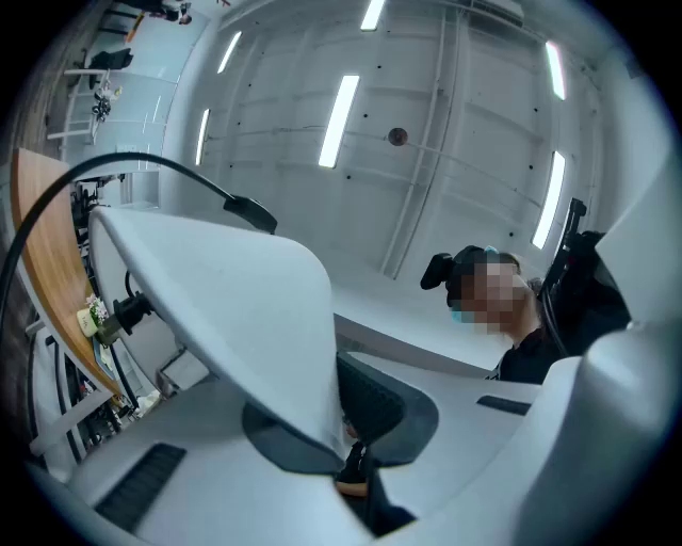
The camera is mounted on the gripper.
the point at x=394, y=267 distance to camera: 2.19 meters
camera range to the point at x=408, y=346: 1.39 meters
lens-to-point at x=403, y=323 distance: 1.62 meters
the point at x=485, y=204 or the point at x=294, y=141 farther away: the point at x=294, y=141
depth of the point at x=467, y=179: 1.49 meters
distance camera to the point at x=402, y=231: 2.01 meters
